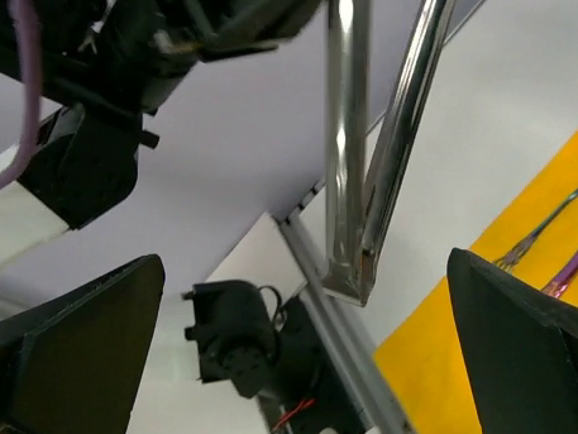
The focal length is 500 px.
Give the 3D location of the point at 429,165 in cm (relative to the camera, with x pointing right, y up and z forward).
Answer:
(15.6, 5.8, 54.4)

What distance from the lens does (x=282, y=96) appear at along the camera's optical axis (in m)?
0.669

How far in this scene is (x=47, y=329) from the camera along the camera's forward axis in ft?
0.306

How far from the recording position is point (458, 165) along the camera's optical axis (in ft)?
1.672

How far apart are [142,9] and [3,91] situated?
1.298 ft

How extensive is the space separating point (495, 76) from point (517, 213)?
18.9cm

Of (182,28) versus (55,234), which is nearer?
(182,28)

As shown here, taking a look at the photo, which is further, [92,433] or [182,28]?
[182,28]

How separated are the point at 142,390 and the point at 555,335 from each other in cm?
79.2

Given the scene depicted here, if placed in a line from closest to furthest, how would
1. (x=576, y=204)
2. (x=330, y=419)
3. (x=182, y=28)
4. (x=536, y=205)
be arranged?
(x=182, y=28)
(x=576, y=204)
(x=536, y=205)
(x=330, y=419)

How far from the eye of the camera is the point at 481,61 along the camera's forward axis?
56.2 centimetres

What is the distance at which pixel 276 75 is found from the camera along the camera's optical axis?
2.144ft

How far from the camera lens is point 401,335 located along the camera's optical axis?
18.02 inches

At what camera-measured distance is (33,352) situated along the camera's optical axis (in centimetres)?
8.7

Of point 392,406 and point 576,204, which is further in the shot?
point 392,406

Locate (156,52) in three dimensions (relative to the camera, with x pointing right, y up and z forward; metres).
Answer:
(-0.072, 0.090, 0.273)

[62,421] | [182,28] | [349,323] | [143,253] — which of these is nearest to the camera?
[62,421]

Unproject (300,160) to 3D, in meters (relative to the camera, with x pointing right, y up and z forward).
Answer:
(0.017, 0.083, 0.723)

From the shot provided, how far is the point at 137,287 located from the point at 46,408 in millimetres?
44

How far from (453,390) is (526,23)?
406 mm

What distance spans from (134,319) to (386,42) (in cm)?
62.5

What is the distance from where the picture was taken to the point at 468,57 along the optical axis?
58.4 centimetres

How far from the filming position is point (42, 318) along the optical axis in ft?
0.322
